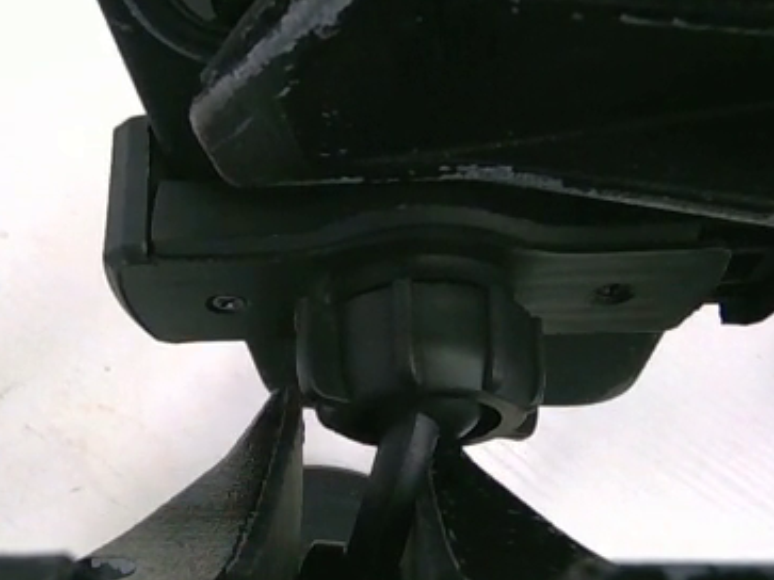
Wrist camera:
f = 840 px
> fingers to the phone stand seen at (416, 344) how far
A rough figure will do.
5 cm
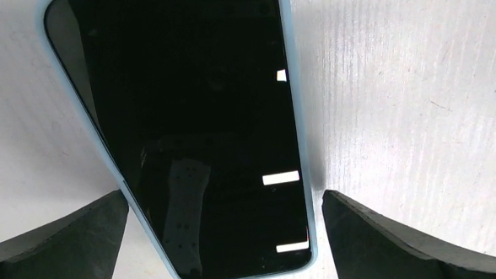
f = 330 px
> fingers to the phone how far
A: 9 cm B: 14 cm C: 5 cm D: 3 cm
C: 5 cm
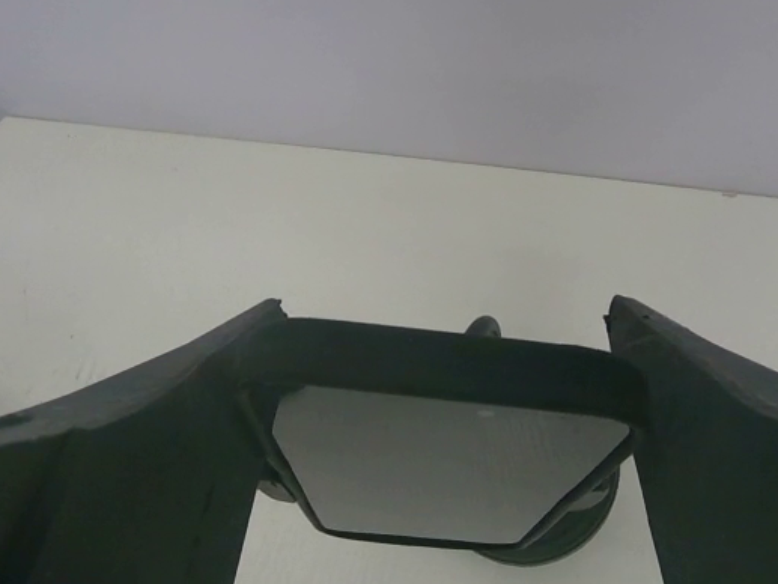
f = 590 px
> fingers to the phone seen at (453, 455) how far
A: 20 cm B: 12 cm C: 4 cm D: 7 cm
C: 4 cm
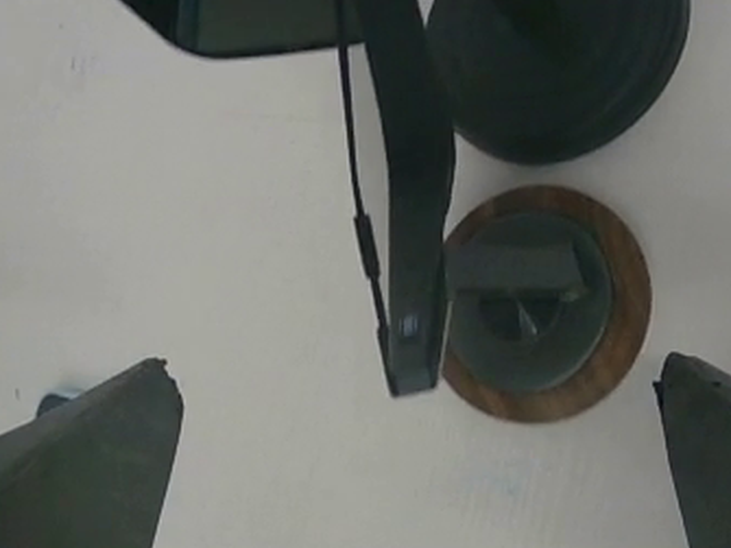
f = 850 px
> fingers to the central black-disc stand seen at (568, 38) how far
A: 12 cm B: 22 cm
B: 22 cm
